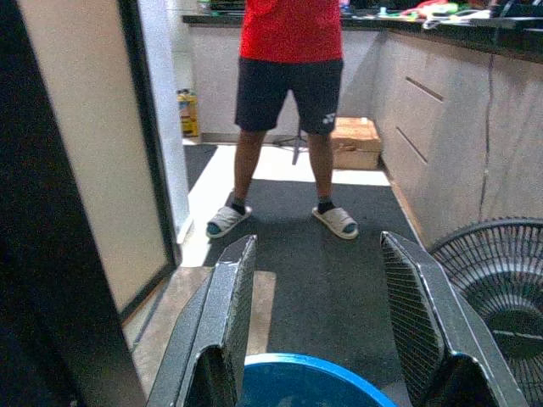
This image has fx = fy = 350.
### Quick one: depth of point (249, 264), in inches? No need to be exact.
4 inches

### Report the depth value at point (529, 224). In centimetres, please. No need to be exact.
48 centimetres

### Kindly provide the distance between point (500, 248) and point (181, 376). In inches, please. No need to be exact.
22 inches

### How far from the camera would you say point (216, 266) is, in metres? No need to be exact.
0.09 metres

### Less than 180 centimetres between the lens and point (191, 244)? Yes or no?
yes

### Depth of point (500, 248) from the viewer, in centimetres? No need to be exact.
50 centimetres

